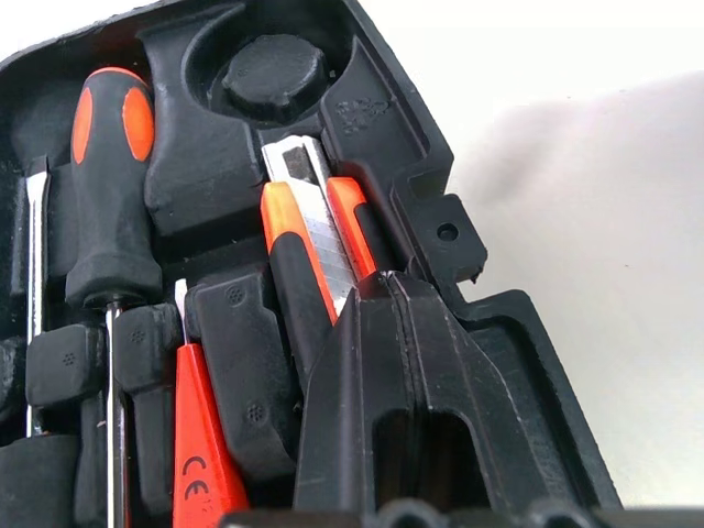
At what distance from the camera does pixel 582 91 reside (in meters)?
0.15

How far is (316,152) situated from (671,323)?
10.8 centimetres

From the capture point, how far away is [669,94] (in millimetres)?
145

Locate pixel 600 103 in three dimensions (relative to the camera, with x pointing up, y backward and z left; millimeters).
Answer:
(56, -147, -85)

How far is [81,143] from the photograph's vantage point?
0.13 metres

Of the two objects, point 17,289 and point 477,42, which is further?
point 477,42

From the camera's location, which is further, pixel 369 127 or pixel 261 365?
pixel 369 127

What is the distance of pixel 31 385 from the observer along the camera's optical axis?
105 millimetres

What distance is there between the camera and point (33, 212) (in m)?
0.13

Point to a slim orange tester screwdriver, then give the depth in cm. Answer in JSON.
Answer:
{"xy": [202, 439], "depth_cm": 9.5}

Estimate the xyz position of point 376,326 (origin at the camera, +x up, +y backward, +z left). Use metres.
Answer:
(-0.010, -0.076, -0.004)

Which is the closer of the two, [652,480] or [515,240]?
[652,480]

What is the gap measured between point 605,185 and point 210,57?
0.14 m

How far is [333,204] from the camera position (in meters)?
0.12

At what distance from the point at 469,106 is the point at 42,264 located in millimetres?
146

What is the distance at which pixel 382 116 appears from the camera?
0.12 m

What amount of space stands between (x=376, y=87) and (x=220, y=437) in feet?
0.34

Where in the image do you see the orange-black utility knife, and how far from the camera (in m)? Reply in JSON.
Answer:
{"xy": [320, 219], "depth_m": 0.116}

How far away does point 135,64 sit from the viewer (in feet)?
0.51
